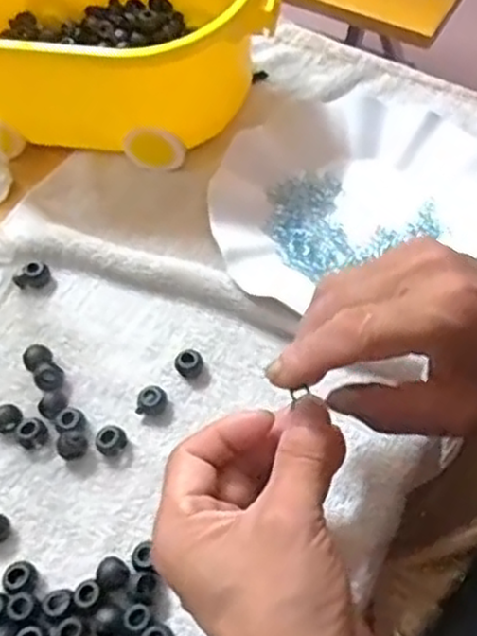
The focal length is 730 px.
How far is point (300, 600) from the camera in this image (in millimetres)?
268

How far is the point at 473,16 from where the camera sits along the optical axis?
4.072ft

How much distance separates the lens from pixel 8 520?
15.44 inches

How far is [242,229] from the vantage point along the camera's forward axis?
1.525 ft

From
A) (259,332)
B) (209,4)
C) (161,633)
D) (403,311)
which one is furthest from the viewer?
(209,4)

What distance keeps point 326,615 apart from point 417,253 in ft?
0.490

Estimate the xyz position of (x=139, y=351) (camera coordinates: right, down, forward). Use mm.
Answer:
(-56, 19, 441)

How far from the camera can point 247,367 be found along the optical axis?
0.428m

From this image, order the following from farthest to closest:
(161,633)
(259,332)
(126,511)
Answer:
(259,332)
(126,511)
(161,633)

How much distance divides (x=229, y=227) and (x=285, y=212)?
0.038 m

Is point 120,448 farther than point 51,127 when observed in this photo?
No

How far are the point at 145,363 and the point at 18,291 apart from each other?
9.6cm

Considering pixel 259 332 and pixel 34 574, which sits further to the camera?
pixel 259 332

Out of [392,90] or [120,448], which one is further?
[392,90]

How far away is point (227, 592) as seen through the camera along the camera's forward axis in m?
0.281

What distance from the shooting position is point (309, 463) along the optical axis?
11.92 inches

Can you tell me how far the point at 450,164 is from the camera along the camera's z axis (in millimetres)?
496

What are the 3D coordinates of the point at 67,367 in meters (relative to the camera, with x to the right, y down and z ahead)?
(-0.095, 0.028, 0.438)

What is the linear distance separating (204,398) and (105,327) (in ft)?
0.254

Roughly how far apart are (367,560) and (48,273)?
0.257 metres

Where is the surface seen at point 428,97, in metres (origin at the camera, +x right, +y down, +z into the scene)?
(0.136, -0.158, 0.507)

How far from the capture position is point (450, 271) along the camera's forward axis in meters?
0.293

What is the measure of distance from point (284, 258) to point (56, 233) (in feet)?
0.464
